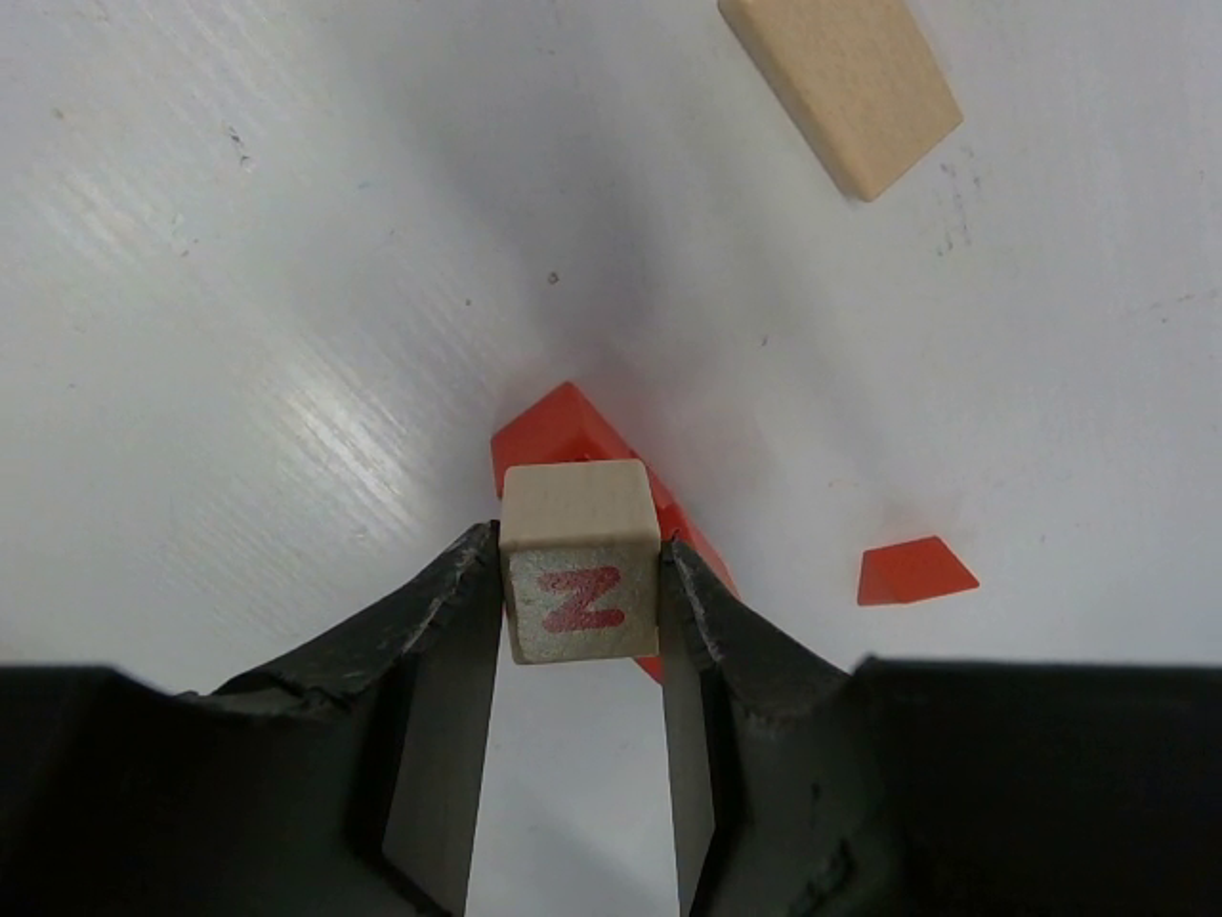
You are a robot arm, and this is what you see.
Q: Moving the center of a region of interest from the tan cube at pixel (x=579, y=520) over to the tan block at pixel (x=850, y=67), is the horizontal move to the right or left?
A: Right
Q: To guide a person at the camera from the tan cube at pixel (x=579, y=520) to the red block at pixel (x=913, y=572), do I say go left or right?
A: Right
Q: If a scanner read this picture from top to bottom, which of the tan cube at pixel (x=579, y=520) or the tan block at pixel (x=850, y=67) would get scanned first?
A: The tan block
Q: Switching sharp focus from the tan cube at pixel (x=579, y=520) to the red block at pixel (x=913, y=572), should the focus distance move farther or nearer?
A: Farther
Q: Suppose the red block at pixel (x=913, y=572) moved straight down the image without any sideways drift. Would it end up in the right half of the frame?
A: Yes
